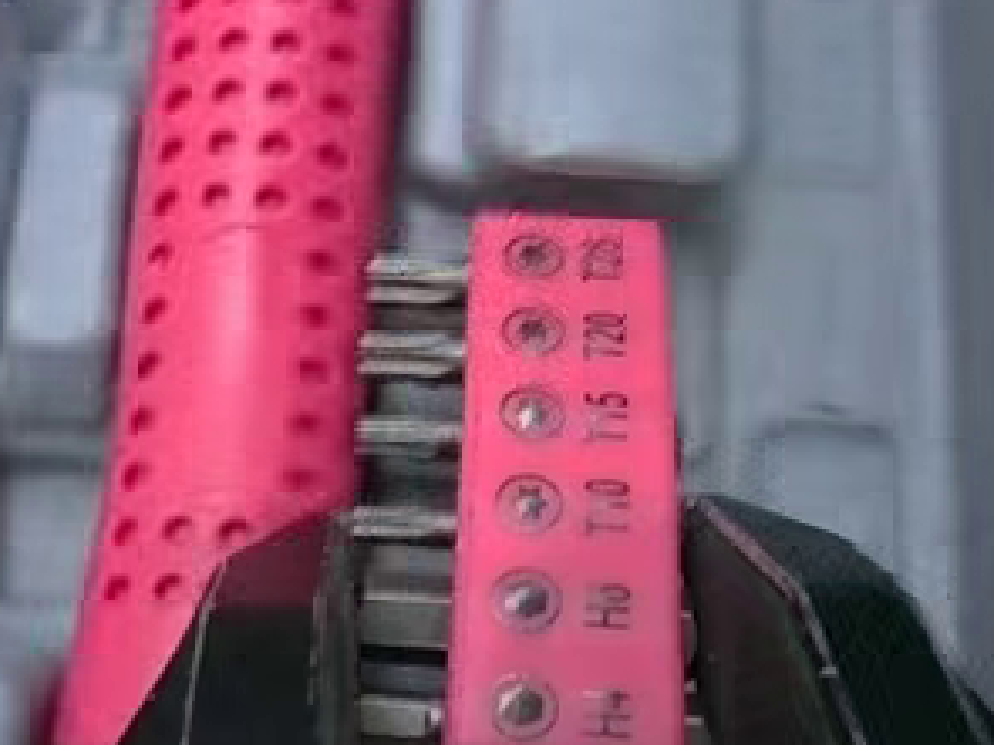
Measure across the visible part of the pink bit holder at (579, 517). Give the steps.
Physical size ≈ 1.6 cm
Opposite edges: (459, 517), (678, 517)
Size in pixels = 678 - 459 = 219 px
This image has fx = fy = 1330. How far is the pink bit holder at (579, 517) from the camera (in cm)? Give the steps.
Depth = focal length * physical size / size in pixels = 1330 * 1.6 / 219 = 9.7 cm
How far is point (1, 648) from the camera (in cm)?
10.4
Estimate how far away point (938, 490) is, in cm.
11.9
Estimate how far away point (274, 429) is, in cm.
9.9
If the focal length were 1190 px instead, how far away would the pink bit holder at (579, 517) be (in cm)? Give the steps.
Depth = focal length * physical size / size in pixels = 1190 * 1.6 / 219 = 8.7 cm
